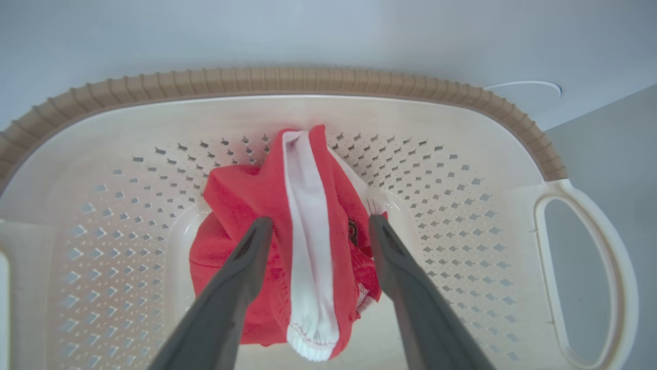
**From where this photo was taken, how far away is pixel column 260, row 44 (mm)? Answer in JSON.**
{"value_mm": 115}

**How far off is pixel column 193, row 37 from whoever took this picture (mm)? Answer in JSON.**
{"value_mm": 108}

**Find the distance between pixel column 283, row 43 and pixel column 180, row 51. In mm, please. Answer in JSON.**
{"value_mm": 47}

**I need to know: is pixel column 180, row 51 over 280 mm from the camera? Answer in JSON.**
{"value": false}

